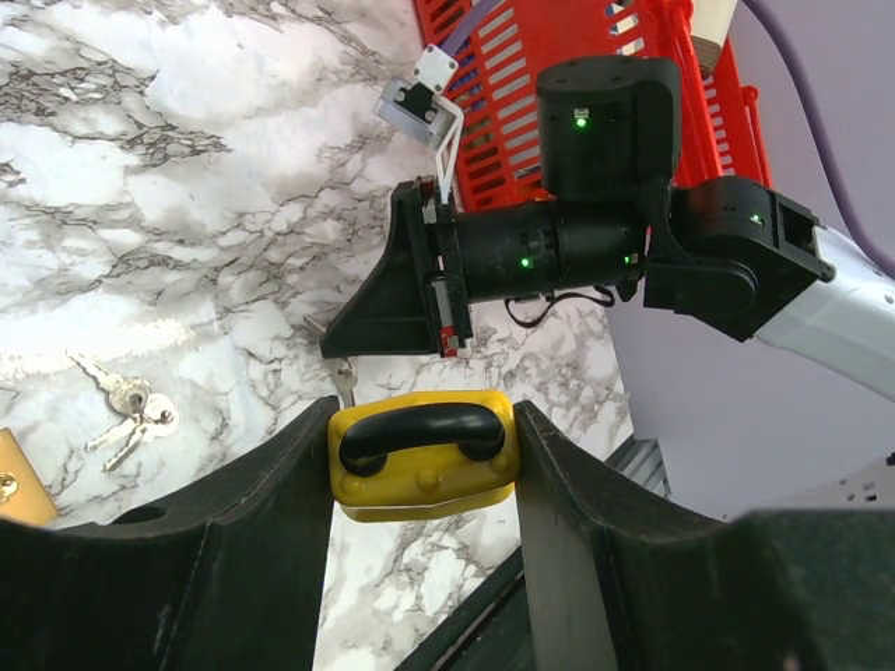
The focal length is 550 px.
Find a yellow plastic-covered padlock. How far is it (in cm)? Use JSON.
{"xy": [424, 455], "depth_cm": 12.7}
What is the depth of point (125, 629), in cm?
5.4
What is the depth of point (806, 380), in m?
0.706
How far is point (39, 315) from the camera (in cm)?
25.8
